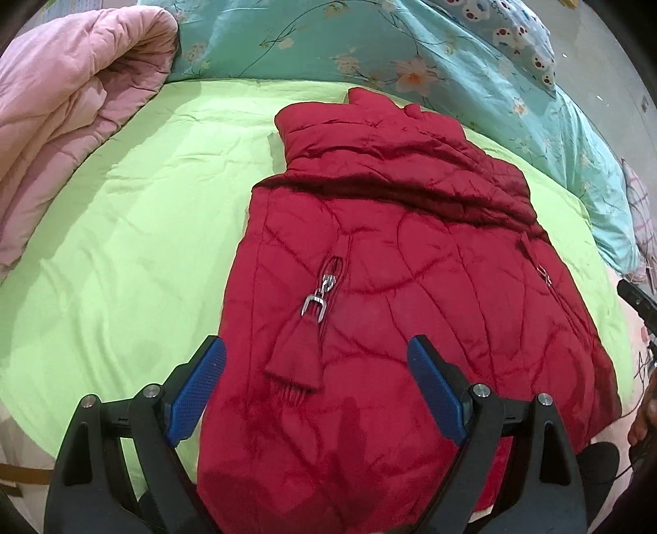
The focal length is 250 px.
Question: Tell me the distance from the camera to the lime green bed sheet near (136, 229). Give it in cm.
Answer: About 23.9 centimetres

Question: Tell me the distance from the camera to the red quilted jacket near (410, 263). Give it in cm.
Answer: About 23.4 centimetres

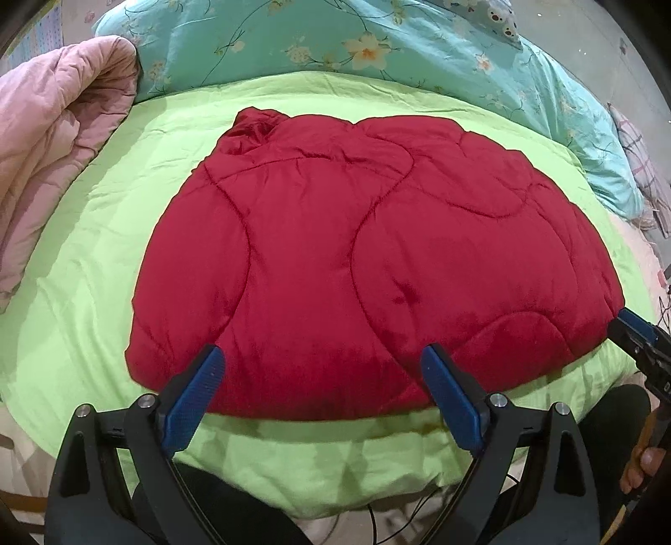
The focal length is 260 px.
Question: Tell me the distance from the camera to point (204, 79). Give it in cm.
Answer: About 43.1 centimetres

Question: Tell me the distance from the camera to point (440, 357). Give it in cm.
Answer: About 9.2 centimetres

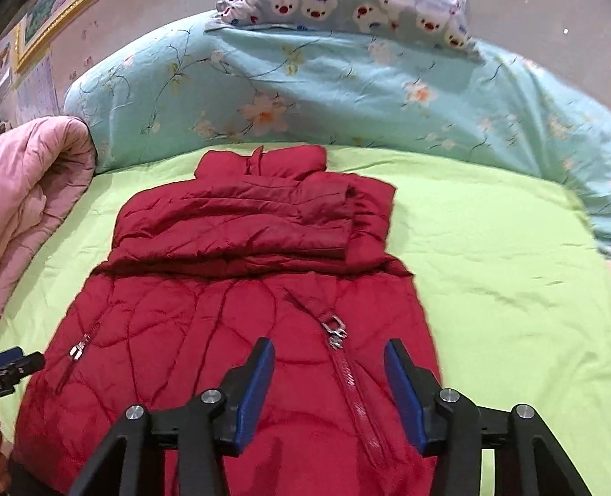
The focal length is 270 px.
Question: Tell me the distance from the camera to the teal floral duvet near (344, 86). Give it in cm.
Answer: About 47.4 centimetres

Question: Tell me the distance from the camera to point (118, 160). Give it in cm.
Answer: About 61.6 centimetres

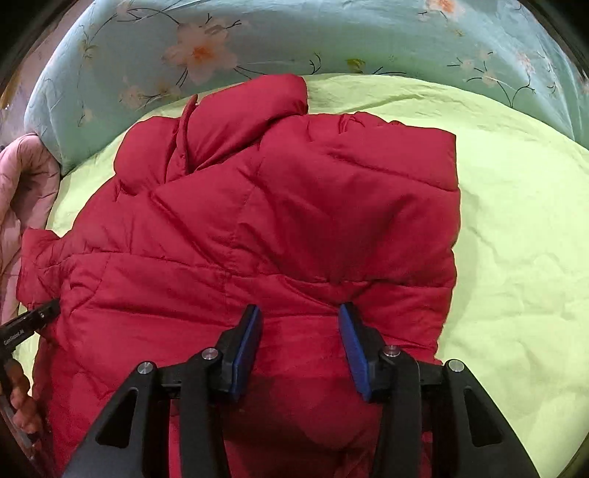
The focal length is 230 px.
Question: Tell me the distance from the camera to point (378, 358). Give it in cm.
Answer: About 7.2 centimetres

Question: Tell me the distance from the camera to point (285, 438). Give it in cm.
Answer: About 7.0 centimetres

